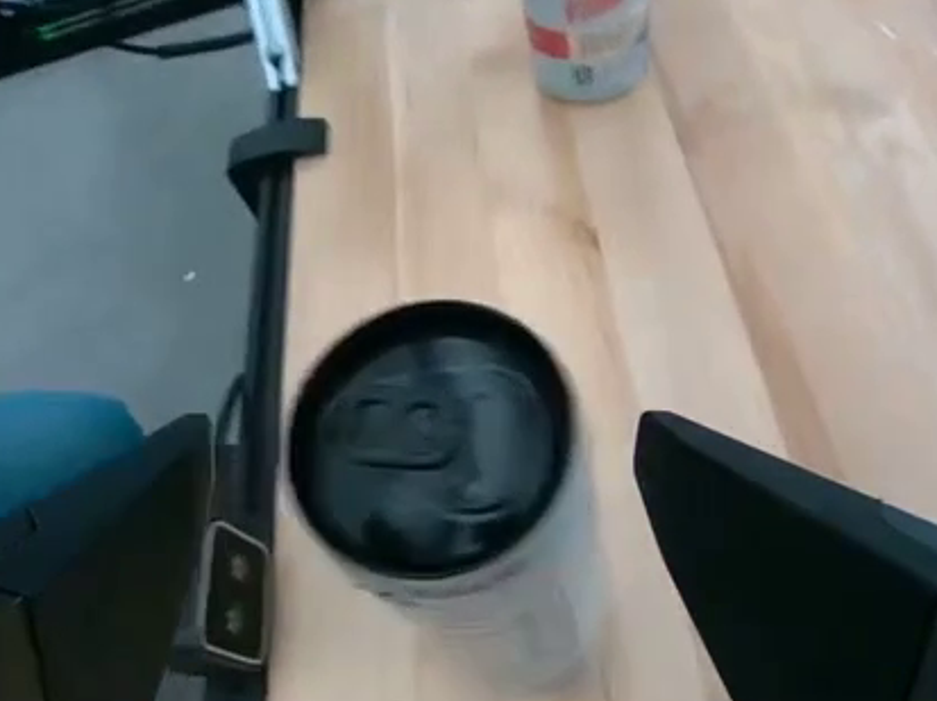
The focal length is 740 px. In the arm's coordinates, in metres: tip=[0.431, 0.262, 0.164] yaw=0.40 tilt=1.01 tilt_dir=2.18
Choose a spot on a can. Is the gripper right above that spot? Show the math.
Can: at (432, 457)
Where the gripper would land: (461, 482)
Offset right in the image ≈ -0.004 m
Offset up in the image ≈ 0.005 m
Image right, in the arm's axes = (cos(yaw), sin(yaw)) = (cos(0.40), sin(0.40)) = (0.921, 0.389)
Image up, in the arm's axes = (-sin(yaw), cos(yaw)) = (-0.389, 0.921)
Move = offset right × image right + offset up × image up = -0.004 × (0.921, 0.389) + 0.005 × (-0.389, 0.921) = (-0.006, 0.003) m
New position = tip + move = (0.431, 0.262) + (-0.006, 0.003) = (0.425, 0.265) m
Distance to move = √((-0.006)² + 0.003²) = 0.007 m
Lined up (within 0.02 m)? 0.007 < 0.02, so yes
